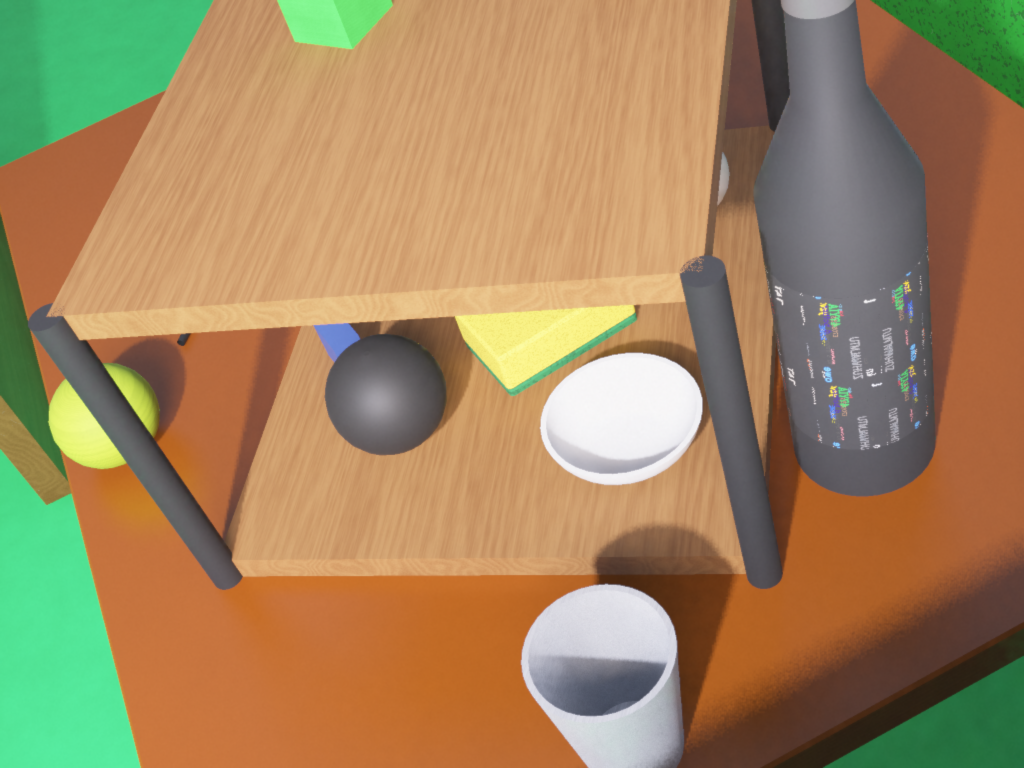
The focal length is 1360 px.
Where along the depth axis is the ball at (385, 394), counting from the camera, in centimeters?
75.9 cm

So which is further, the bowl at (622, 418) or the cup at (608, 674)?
the bowl

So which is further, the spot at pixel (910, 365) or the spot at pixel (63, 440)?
the spot at pixel (63, 440)

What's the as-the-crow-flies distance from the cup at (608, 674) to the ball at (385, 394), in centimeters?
20.4 cm

